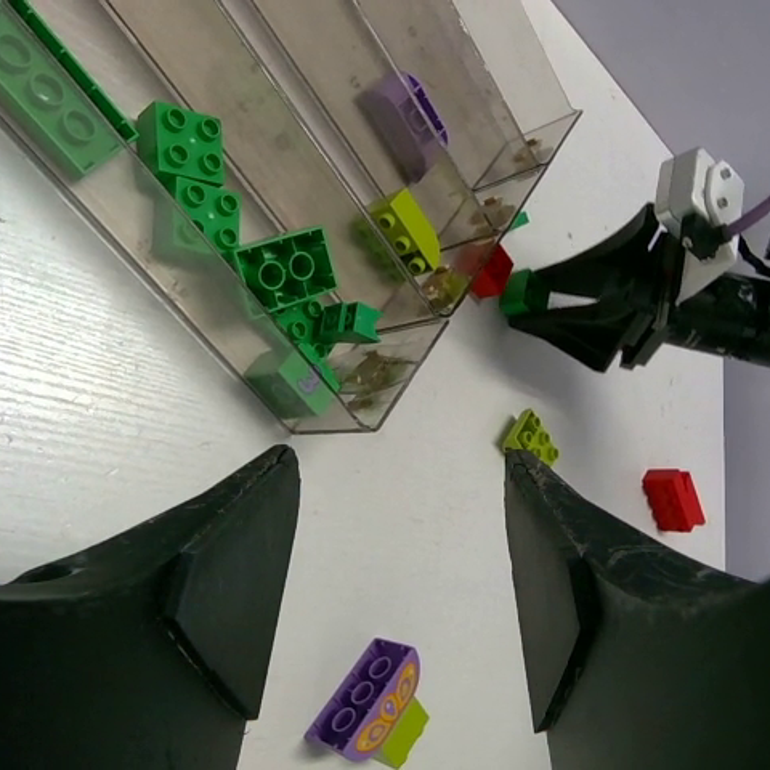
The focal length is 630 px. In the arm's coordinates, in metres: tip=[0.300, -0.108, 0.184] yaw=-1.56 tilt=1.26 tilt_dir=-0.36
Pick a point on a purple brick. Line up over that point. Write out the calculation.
Purple brick: pixel (382, 680)
Spot straight below the gripper: (106, 486)
Error right in the image ≈ 0.141 m
Error up in the image ≈ -0.096 m
Image right, in the arm's axes = (cos(yaw), sin(yaw)) = (cos(-1.56), sin(-1.56)) = (0.011, -1.000)
Image up, in the arm's axes = (-sin(yaw), cos(yaw)) = (1.000, 0.011)
Move = error right * image right + error up * image up = 0.141 * (0.011, -1.000) + (-0.096) * (1.000, 0.011) = (-0.094, -0.142) m
New position = tip + move = (0.300, -0.108) + (-0.094, -0.142) = (0.206, -0.250) m
Length of the move = sqrt((-0.094)^2 + (-0.142)^2) = 0.170 m
Lined up before the move (within 0.02 m)? 0.170 >= 0.02, so no
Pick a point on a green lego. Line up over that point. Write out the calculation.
Green lego: pixel (180, 140)
Spot straight below the gripper: (106, 486)
Error right in the image ≈ 0.005 m
Error up in the image ≈ 0.153 m
Image right, in the arm's axes = (cos(yaw), sin(yaw)) = (cos(-1.56), sin(-1.56)) = (0.011, -1.000)
Image up, in the arm's axes = (-sin(yaw), cos(yaw)) = (1.000, 0.011)
Move = error right * image right + error up * image up = 0.005 * (0.011, -1.000) + 0.153 * (1.000, 0.011) = (0.153, -0.003) m
New position = tip + move = (0.300, -0.108) + (0.153, -0.003) = (0.453, -0.111) m
Length of the move = sqrt(0.153^2 + (-0.003)^2) = 0.153 m
Lined up before the move (within 0.02 m)? 0.153 >= 0.02, so no
